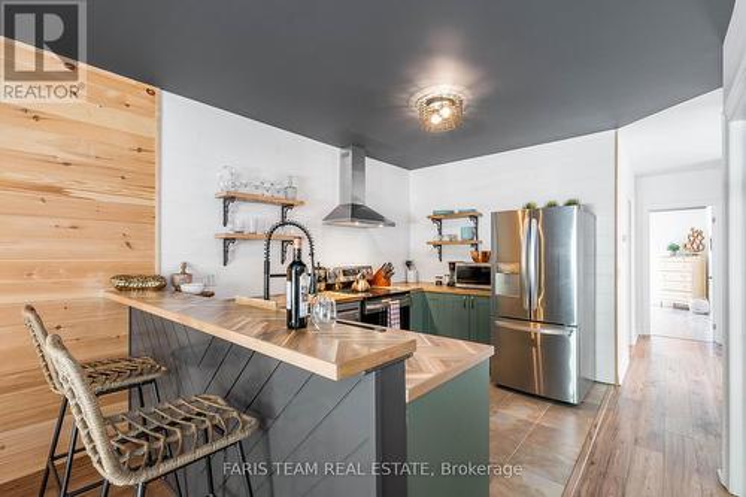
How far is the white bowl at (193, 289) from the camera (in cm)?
249.0
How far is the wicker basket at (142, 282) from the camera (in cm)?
227.3
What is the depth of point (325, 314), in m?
1.41
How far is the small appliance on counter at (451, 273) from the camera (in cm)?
461.7
